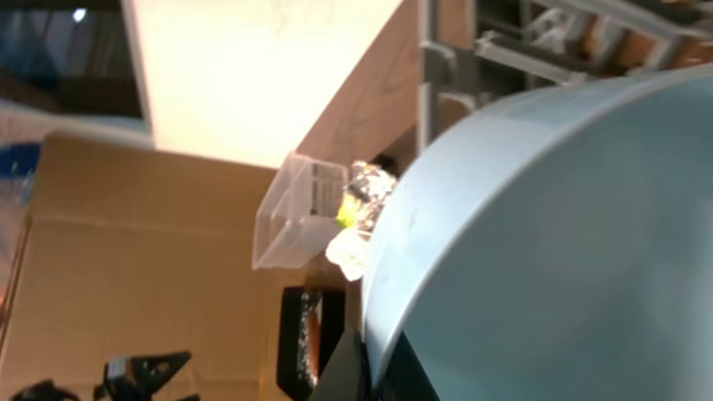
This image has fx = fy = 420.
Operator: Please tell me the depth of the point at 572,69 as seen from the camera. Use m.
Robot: about 0.241 metres
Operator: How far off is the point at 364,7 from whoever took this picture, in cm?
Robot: about 59.0 centimetres
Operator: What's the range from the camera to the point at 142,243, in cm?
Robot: about 110.7 centimetres
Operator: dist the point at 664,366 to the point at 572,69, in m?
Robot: about 0.173 metres
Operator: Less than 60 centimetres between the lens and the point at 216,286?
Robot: no
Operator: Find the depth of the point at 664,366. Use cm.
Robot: about 13.0 centimetres
